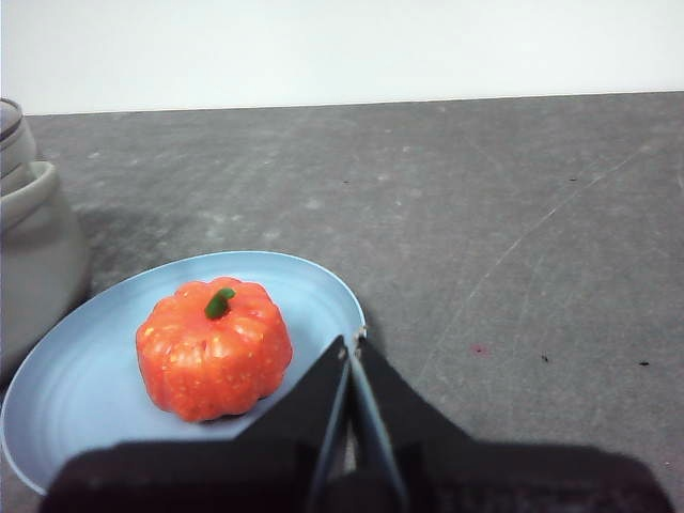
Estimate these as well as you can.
So is the surface at (328, 115) further from the camera than 170 cm, would you say?
[A] Yes [B] No
B

So is the surface at (319, 215) further from the camera than 20 cm, would you say?
[A] Yes [B] No
A

So is the surface at (444, 95) further from the camera than 150 cm, would you say?
[A] No [B] Yes
A

So is the surface at (634, 269) further from the camera than 20 cm, would you say?
[A] Yes [B] No
A

